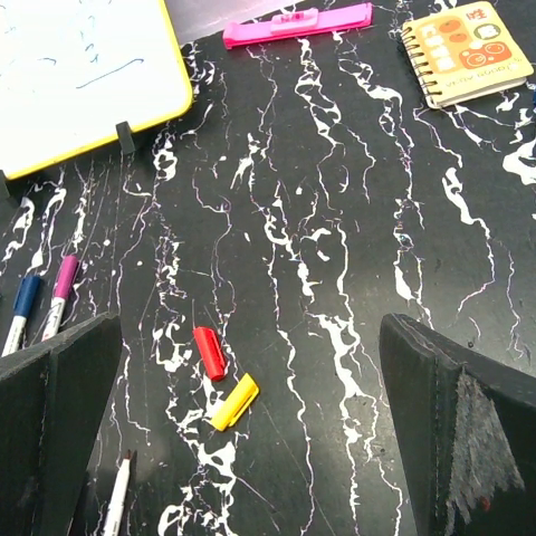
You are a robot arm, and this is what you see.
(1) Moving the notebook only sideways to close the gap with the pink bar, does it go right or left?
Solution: left
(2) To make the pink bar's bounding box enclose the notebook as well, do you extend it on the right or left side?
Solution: right
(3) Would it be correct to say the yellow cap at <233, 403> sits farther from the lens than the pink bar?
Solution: no
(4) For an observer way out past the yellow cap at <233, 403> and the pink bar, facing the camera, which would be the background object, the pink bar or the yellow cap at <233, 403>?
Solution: the yellow cap
